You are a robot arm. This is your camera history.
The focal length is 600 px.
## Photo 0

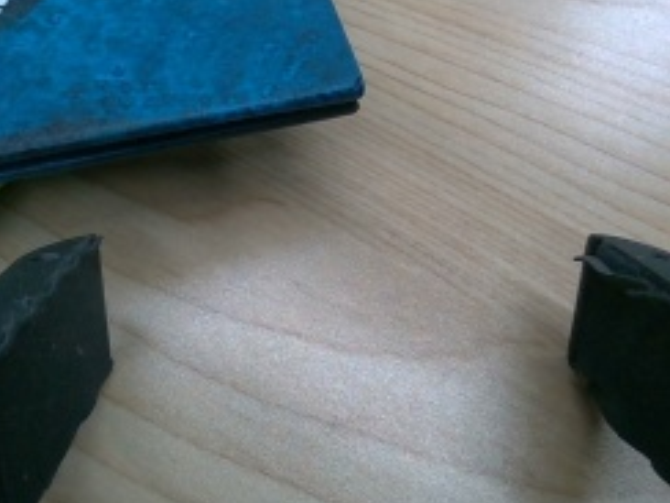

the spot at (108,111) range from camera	3 inches
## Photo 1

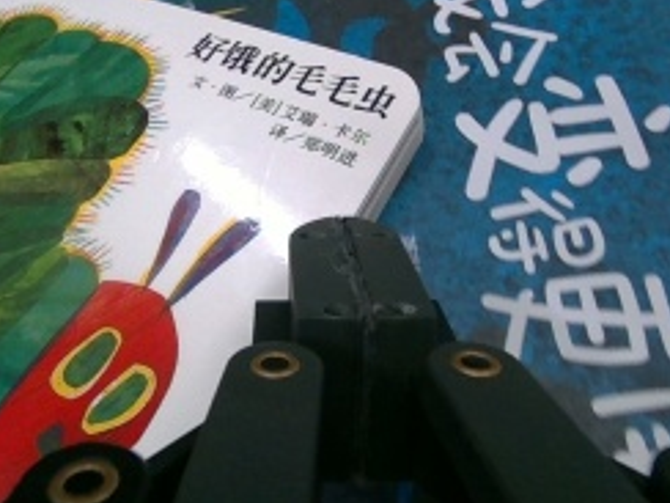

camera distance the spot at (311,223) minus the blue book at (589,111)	-1 inch
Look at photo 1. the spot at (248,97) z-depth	5 inches
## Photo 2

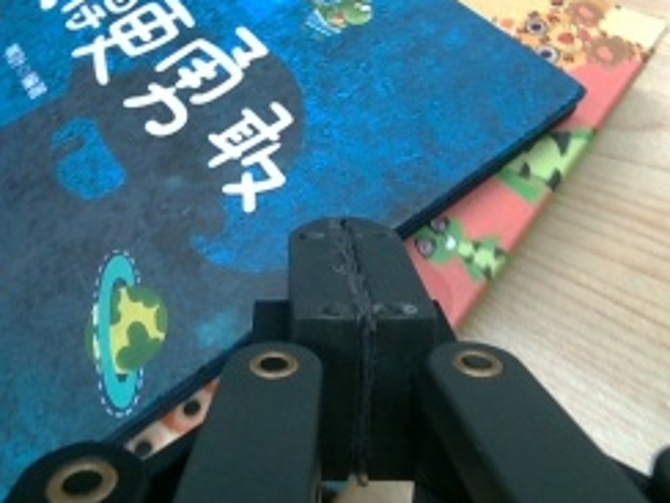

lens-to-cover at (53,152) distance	4 inches
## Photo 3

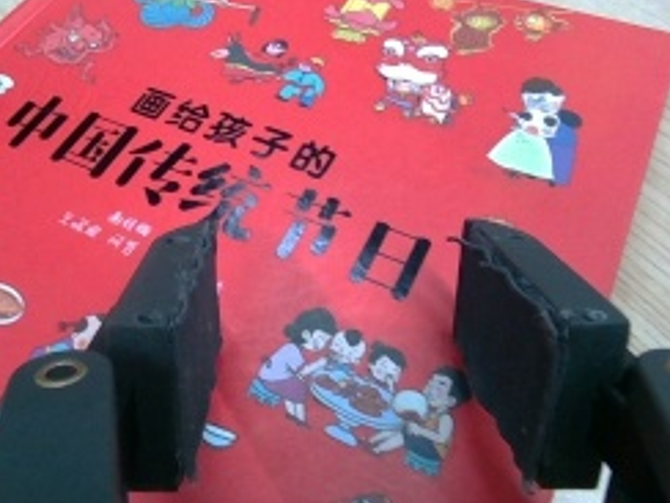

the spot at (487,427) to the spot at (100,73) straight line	5 inches
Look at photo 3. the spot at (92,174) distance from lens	5 inches
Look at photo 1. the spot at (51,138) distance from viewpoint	5 inches
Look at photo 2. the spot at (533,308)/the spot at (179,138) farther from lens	The spot at (533,308)
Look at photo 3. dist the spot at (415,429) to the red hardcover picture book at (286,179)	2 inches
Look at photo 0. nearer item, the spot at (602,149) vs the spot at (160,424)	The spot at (160,424)
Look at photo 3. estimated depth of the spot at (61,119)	6 inches
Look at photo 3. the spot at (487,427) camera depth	4 inches
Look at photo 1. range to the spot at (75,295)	5 inches
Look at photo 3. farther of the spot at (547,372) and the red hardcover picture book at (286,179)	The red hardcover picture book at (286,179)
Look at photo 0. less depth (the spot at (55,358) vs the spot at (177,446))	The spot at (55,358)
